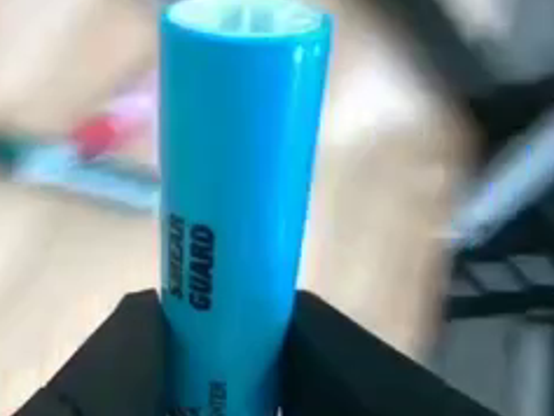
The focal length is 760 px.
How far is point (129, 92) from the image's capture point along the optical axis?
38.8 centimetres

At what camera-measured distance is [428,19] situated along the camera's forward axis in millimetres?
618

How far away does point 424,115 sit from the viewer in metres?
0.613

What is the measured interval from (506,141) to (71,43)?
405 mm

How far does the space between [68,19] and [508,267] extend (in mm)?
523

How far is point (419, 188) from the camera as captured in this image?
1.915 ft

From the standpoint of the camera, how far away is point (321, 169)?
498 mm

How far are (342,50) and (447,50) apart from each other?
121 mm

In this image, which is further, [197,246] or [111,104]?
[111,104]

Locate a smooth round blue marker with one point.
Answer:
(220,333)

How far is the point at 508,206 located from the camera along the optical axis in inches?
23.99

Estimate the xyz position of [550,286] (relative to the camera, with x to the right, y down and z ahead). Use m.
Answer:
(0.251, 0.073, 0.758)

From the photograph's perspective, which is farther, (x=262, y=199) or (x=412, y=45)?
(x=412, y=45)

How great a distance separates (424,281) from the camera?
0.560 m

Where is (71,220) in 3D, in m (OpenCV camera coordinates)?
(-0.096, 0.006, 0.344)

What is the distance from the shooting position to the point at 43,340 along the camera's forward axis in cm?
32.0

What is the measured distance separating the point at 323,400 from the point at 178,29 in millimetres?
42

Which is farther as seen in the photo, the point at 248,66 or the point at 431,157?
the point at 431,157
